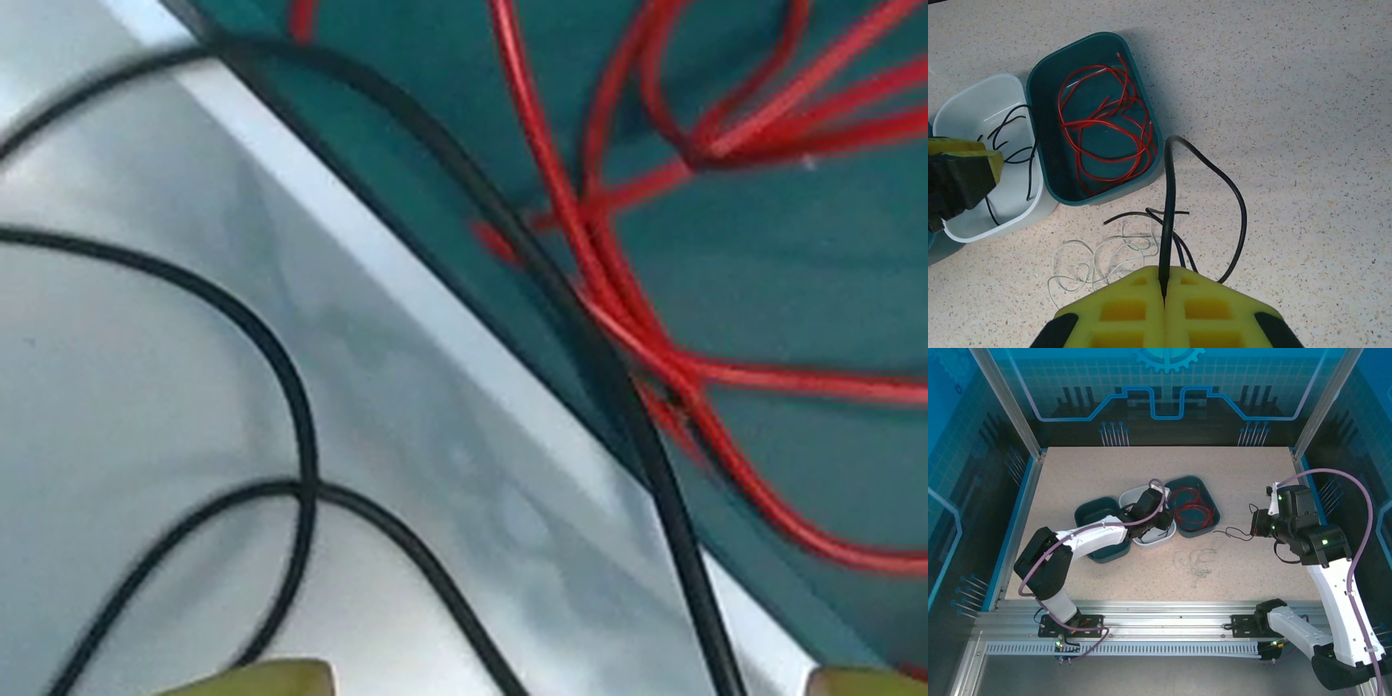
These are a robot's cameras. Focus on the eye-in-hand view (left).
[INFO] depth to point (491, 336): 0.150 m
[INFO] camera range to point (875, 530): 0.209 m
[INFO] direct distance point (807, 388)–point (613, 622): 0.065 m
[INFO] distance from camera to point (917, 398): 0.208 m
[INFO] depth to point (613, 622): 0.168 m
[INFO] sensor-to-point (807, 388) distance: 0.211 m
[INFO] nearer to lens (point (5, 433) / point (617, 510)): Point (617, 510)
